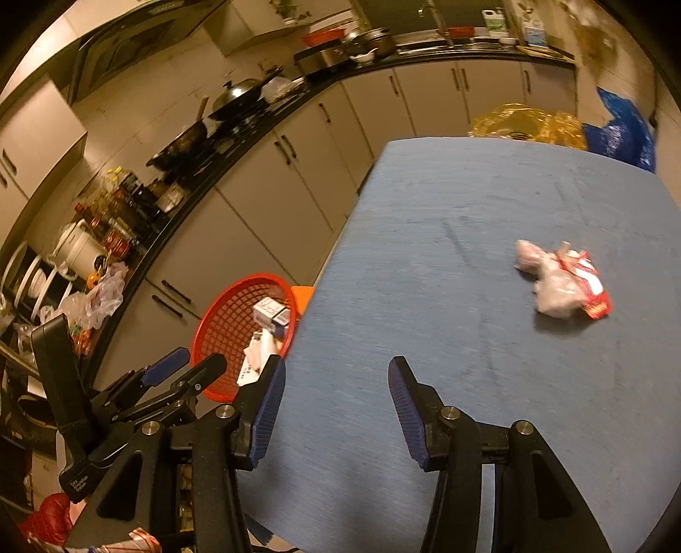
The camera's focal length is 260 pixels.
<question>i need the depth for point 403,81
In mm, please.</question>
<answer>1101 mm</answer>
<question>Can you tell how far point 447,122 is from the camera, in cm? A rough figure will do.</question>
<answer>123 cm</answer>
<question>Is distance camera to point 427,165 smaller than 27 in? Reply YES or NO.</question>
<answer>YES</answer>
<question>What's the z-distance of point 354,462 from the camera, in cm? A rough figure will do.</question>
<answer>21 cm</answer>
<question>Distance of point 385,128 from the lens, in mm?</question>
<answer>1455 mm</answer>
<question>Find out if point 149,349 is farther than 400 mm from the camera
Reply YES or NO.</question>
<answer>YES</answer>
